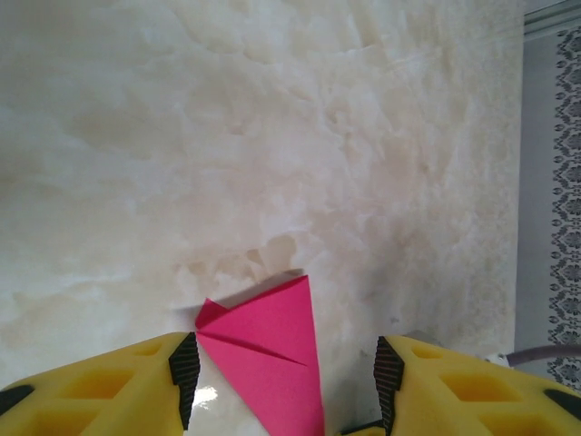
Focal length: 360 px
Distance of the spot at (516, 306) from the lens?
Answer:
Approximately 68.8 cm.
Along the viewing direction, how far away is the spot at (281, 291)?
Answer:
Approximately 21.2 cm.
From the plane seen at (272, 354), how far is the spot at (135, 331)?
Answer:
Approximately 8.3 cm.
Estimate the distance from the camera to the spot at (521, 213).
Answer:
Approximately 69.4 cm.
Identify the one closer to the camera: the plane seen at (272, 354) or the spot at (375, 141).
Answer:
The plane seen at (272, 354).
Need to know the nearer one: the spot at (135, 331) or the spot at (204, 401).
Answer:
The spot at (135, 331).
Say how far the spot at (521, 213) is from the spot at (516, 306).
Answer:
Approximately 18.3 cm.
